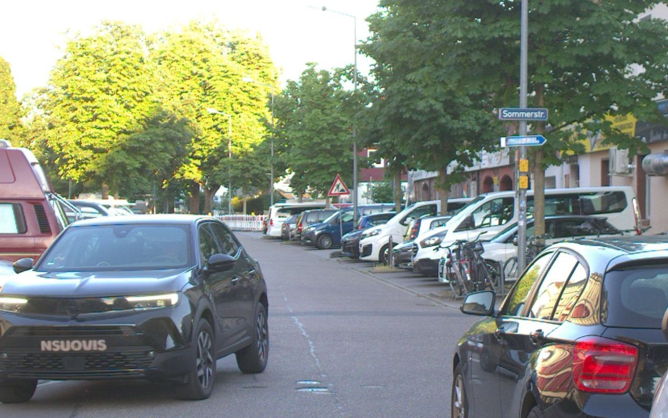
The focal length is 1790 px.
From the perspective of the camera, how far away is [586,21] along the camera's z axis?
1270 inches

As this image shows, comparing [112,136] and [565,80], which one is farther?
[112,136]

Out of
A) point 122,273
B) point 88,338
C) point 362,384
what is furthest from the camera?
point 362,384

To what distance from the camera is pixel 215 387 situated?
14.6 m

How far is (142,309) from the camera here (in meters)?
14.2

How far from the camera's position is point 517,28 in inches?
1265

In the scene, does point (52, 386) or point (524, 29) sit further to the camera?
point (524, 29)

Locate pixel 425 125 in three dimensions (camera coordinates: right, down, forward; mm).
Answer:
(2456, -2223, 48368)

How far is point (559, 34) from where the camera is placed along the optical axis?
32.7m

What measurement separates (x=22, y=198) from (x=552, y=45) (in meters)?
12.2

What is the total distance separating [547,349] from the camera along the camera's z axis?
28.1ft

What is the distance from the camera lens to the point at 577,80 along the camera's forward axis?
33.9m

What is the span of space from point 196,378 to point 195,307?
566mm

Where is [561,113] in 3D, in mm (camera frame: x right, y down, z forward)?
(3790, -1579, 30135)

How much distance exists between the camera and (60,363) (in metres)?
14.3

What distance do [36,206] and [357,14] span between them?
38.0 m

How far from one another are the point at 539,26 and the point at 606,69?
3.60m

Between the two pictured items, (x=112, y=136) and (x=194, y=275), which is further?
(x=112, y=136)

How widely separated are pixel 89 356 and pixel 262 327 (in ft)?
7.59

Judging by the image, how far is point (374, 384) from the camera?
16.2 meters

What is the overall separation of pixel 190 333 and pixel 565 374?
6489mm

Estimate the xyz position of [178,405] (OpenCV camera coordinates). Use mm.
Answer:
(-1258, 1576, 14439)

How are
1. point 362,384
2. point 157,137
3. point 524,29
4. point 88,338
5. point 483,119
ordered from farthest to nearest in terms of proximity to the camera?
1. point 157,137
2. point 483,119
3. point 524,29
4. point 362,384
5. point 88,338
